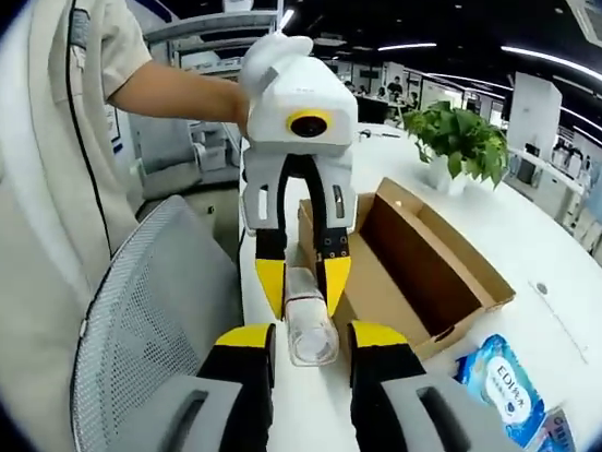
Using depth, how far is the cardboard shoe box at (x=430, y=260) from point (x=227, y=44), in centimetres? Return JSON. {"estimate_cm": 369.1}
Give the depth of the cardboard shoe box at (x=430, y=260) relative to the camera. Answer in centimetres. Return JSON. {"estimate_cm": 28.9}
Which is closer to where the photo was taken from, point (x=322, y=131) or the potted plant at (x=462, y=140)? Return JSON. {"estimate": "point (x=322, y=131)"}
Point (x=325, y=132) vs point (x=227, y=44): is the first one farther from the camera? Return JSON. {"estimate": false}
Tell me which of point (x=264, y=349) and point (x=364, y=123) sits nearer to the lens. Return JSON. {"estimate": "point (x=264, y=349)"}
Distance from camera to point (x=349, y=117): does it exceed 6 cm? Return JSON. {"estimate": true}
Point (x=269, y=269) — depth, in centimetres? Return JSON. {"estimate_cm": 16.0}
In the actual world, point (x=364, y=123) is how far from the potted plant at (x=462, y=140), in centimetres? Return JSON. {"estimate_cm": 127.3}
